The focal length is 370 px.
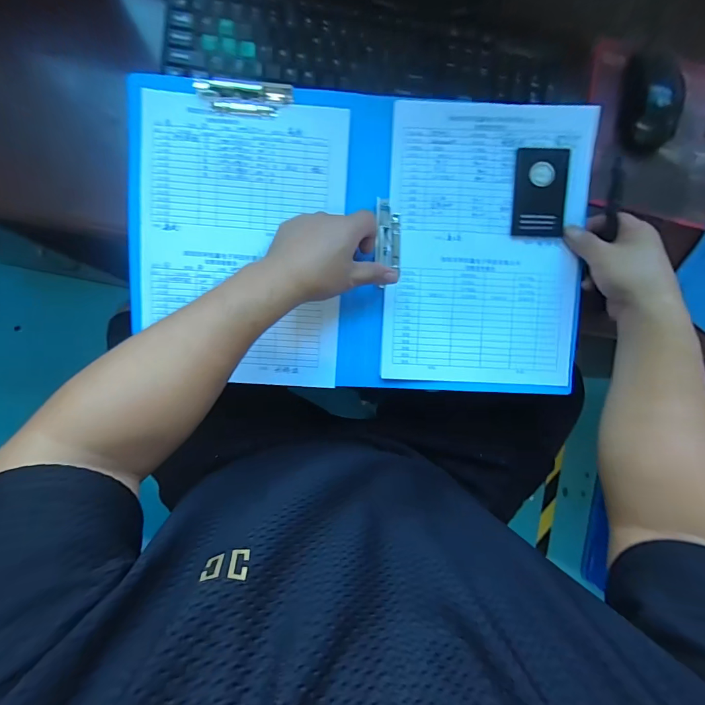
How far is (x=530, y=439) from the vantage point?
0.502 meters

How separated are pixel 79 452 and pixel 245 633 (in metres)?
0.144

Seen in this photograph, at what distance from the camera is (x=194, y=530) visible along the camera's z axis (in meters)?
0.244

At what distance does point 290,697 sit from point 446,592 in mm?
115

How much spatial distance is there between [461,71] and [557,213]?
19.2cm

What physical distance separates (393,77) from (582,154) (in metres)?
0.217

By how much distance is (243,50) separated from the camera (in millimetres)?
386

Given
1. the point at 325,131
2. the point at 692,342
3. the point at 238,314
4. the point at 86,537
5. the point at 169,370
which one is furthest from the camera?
the point at 325,131

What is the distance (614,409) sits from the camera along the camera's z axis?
362 mm

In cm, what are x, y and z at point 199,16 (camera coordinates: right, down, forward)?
(-15.7, -34.5, 38.2)

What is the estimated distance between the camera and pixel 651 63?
451mm

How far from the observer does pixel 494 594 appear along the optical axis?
9.49 inches

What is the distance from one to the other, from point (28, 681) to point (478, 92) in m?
0.561

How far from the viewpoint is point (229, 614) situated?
0.599 ft

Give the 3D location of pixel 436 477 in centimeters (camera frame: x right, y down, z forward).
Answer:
(9.1, 13.7, 40.5)

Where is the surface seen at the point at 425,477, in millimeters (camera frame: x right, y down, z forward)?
(79, 134, 399)

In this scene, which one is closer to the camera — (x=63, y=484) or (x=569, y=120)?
(x=63, y=484)

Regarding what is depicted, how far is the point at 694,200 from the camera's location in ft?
1.498

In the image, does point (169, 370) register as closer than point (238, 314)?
Yes

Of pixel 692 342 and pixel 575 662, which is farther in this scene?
pixel 692 342

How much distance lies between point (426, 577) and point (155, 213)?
1.359ft

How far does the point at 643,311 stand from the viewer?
1.123ft

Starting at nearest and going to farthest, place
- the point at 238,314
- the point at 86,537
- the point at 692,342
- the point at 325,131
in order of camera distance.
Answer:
the point at 86,537, the point at 238,314, the point at 692,342, the point at 325,131
